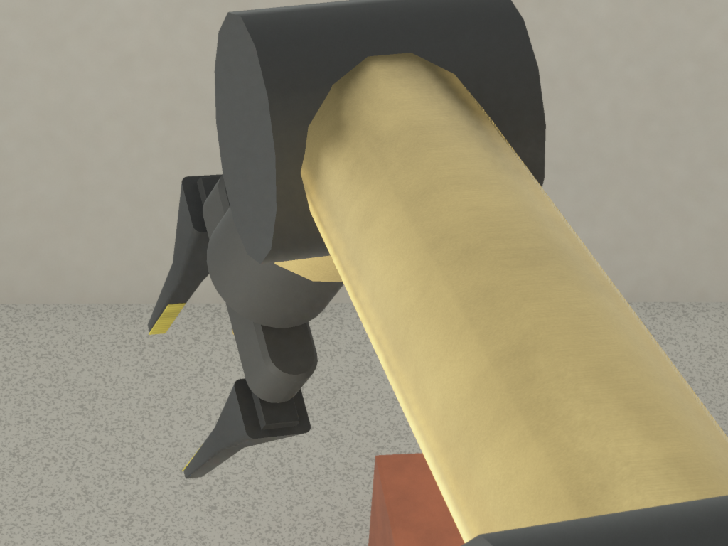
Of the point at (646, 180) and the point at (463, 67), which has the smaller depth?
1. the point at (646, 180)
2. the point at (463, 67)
2
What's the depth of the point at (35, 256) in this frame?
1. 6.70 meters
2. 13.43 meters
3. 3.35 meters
3
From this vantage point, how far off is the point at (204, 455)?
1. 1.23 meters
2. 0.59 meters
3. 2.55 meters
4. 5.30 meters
1
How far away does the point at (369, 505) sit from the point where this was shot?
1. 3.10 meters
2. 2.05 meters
1
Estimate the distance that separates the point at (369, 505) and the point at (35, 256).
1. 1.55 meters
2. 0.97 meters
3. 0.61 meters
3
